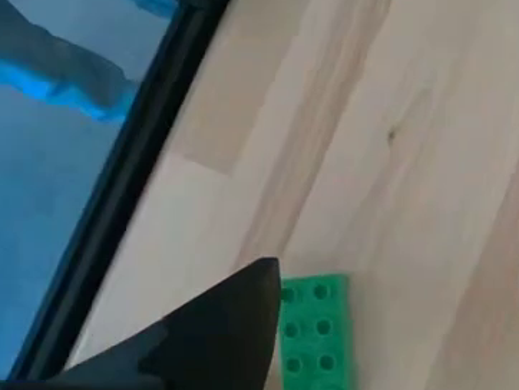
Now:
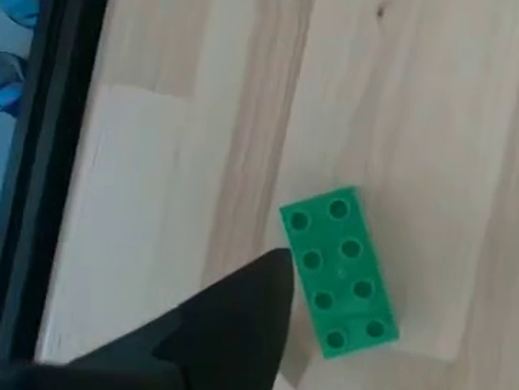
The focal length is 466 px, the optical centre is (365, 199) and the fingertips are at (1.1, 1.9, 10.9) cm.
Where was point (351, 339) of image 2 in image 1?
out of view
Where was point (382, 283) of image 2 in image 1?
[343, 360]
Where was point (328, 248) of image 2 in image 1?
[306, 322]
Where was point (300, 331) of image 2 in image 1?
[274, 386]
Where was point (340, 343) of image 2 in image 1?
out of view
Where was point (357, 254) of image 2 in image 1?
[328, 332]
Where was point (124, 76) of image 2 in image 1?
[187, 149]
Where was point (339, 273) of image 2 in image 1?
[310, 345]
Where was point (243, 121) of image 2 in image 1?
[265, 205]
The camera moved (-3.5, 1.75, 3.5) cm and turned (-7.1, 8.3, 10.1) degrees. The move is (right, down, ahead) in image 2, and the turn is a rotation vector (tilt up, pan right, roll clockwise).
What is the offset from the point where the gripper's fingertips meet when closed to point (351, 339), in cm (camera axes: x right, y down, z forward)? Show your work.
In image 1: out of view, so can't triangulate
Estimated depth: about 17.2 cm
Right of the camera = (x - centre x) * depth / focal length = (351 - 365) * 17.2 / 466 = -0.5 cm
Down from the camera = (y - centre y) * depth / focal length = (339 - 199) * 17.2 / 466 = 5.2 cm
From the fingertips = (right, down, depth) - fingertips = (-0.5, 5.2, 17.2) - (1.1, 1.9, 10.9) = (-1.6, 3.3, 6.3) cm
Would closing now pinch that exact spot? no
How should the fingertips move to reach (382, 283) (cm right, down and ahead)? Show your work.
In image 1: (343, 360)
Lens distortion: small
Corrected for the turn = (343, 360) rotated by (7.1, -8.3, -10.1) degrees = (300, 307)
Shift in x = 300 - 382 = -82 px
Pixels from centre = 300 - 365 = -65 px
Depth = (focal length * move right - pixels from centre * move ahead) / shift = (466 * (-3.5) - (-65) * 3.5) / (-82) = (-1631 - (-227.5)) / (-82) = -1403.5 / (-82) = 17.1 cm
Right of the camera = (x - centre x) * depth / focal length = (382 - 365) * 17.1 / 466 = 0.6 cm
Down from the camera = (y - centre y) * depth / focal length = (283 - 199) * 17.1 / 466 = 3.1 cm
From the fingertips = (right, down, depth) - fingertips = (0.6, 3.1, 17.1) - (1.1, 1.9, 10.9) = (-0.5, 1.2, 6.2) cm
Would closing now pinch that exact spot? no
